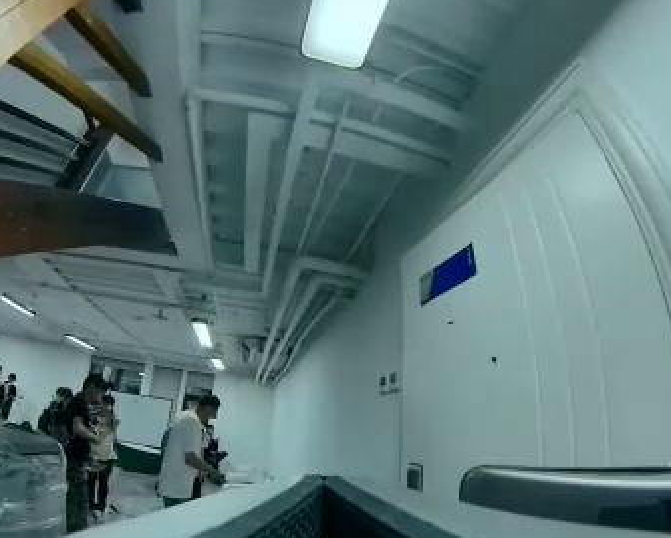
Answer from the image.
Q: So which is further, the spot at <134, 419> or the spot at <590, 396>? Answer in JSON.
A: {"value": "spot at <134, 419>"}
Q: Depth reading at the spot at <308, 312> in m? Answer in JSON.
A: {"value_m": 2.58}
Q: Straight-line distance, the spot at <590, 396> to the spot at <187, 143> in m? Answer in JSON.
A: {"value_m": 1.55}
Q: Need to know the nearer one: the spot at <187, 143> or the spot at <141, 415>. Answer in JSON.
A: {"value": "spot at <187, 143>"}
Q: i need the depth for the spot at <423, 223>
(Unit: m) Answer in JSON.
A: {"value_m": 1.36}
Q: How far away from the viewer does the spot at <84, 209> sit in m? Answer in JSON.
A: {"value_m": 0.81}
